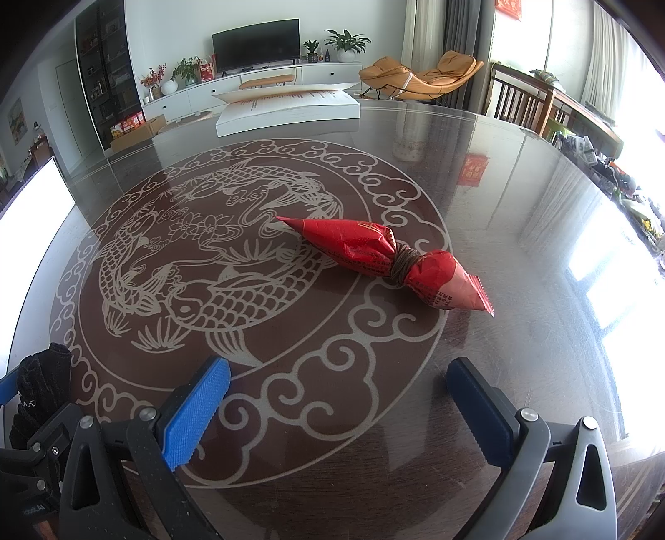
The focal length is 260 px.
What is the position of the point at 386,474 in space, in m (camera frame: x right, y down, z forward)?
(0.023, 0.086, 0.082)

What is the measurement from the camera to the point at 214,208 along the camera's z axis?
0.196 meters

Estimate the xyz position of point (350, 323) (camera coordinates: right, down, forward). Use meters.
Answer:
(0.009, 0.027, 0.129)

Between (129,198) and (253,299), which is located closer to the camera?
(253,299)

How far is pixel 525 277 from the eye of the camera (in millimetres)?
148

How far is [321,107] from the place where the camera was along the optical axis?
313mm

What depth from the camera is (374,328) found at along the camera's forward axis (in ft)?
0.418

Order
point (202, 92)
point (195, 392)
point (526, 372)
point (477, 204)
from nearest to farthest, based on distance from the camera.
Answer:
1. point (195, 392)
2. point (526, 372)
3. point (477, 204)
4. point (202, 92)

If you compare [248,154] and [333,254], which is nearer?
[333,254]

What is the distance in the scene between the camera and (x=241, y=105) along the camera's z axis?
33.9cm

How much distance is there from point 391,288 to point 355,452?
89 mm

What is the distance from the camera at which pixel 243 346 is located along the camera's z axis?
121mm

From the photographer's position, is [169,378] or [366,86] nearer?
[169,378]

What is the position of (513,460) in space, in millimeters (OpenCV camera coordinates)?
(48, 50, 41)

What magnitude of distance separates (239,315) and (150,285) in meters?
0.079

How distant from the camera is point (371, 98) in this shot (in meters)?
1.870

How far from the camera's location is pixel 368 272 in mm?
141

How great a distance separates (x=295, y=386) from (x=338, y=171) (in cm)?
18.6

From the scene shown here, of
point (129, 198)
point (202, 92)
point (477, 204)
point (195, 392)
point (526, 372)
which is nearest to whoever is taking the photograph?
point (195, 392)

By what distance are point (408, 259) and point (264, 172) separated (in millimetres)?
170

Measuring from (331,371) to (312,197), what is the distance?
13.7cm

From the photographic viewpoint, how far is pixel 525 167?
0.274 meters

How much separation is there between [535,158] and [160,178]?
1.860 feet
